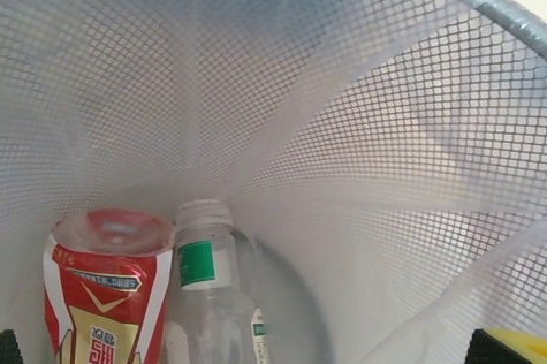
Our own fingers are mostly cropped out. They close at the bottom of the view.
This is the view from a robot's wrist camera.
left or right from the fingertips to the red-labelled bottle near x=100, y=341 = left
the red-labelled bottle near x=100, y=341 along-axis offset from fingertips (m) = 0.103
